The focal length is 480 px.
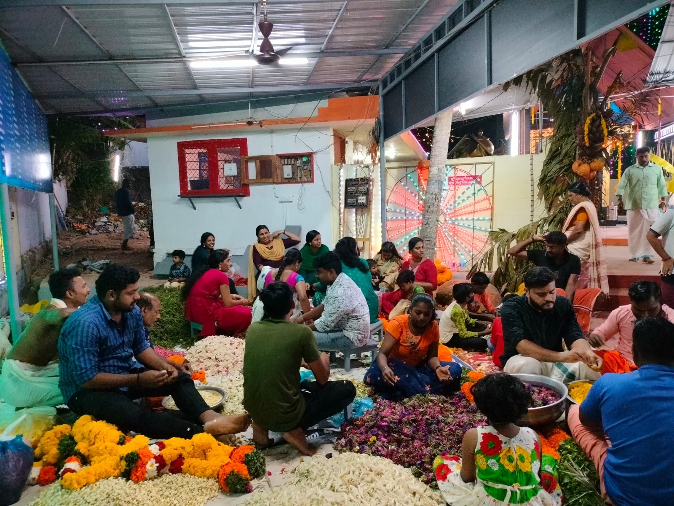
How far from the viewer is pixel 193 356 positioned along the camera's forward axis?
229 inches

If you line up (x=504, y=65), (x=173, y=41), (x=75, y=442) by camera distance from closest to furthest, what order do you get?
1. (x=75, y=442)
2. (x=504, y=65)
3. (x=173, y=41)

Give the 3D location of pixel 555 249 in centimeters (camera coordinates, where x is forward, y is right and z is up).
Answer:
(559, 255, 4)

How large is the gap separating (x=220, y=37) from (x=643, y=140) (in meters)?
12.7

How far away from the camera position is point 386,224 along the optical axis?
37.1ft

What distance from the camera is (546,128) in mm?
15867

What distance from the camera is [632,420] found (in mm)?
2264

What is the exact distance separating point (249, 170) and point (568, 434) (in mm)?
9463

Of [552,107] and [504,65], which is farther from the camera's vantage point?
[552,107]

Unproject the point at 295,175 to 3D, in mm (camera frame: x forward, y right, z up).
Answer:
(11328, -991, 1838)

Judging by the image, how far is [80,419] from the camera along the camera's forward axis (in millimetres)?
3520

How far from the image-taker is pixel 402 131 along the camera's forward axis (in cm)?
845

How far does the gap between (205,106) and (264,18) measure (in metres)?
5.61

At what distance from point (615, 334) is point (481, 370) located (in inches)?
53.0

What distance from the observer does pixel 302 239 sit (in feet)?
36.9

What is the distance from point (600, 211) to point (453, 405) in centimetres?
760

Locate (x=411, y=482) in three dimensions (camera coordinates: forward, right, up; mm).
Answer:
(2934, 455, -1405)

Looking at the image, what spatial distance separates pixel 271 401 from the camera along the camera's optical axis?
3422 millimetres

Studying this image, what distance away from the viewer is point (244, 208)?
37.9ft

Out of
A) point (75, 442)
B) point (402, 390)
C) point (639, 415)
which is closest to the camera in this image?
point (639, 415)

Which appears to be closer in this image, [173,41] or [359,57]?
[173,41]

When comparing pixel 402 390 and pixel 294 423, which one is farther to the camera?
pixel 402 390

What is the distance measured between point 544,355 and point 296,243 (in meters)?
6.27
